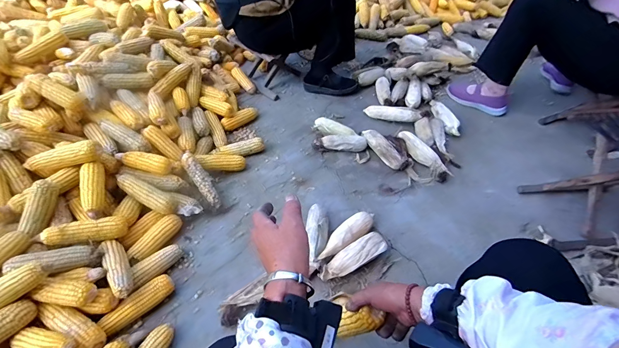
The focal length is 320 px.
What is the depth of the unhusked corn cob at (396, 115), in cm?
127.5
